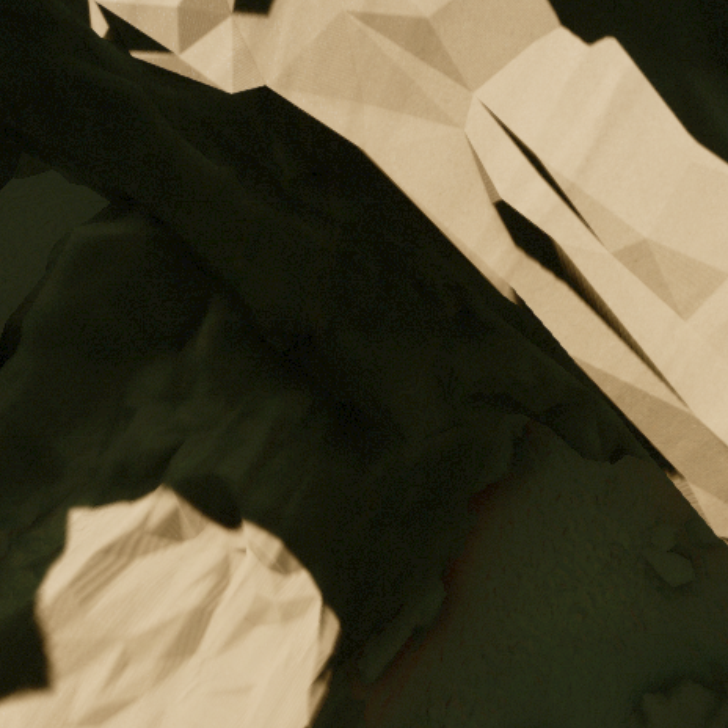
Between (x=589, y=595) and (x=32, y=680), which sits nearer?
(x=32, y=680)

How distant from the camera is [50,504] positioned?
33.7ft

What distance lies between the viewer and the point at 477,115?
475cm

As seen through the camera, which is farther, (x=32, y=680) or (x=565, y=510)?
(x=565, y=510)

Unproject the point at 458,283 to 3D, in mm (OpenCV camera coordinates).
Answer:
(1507, -1278, 7650)

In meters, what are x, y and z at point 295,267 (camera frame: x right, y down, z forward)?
(-1.29, -1.93, 9.94)

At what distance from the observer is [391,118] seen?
5130mm

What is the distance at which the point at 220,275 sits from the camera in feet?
33.9

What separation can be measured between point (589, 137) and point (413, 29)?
2048mm

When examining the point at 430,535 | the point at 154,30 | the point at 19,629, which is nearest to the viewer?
the point at 154,30

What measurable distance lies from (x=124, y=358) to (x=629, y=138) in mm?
10066

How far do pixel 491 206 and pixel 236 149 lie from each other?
13.1ft

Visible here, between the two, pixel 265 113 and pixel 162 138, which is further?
pixel 162 138

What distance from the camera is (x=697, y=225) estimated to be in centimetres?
419

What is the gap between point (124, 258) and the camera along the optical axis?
1047 centimetres

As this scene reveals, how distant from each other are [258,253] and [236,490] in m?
4.73

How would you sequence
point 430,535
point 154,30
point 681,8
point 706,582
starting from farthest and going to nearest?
1. point 706,582
2. point 430,535
3. point 154,30
4. point 681,8

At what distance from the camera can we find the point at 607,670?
16190mm

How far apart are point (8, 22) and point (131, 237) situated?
381cm

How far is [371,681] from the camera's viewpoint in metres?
14.9

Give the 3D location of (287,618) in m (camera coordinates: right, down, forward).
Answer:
(-1.50, 5.26, 11.13)

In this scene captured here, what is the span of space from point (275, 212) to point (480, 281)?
5.14m

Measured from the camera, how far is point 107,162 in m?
10.2
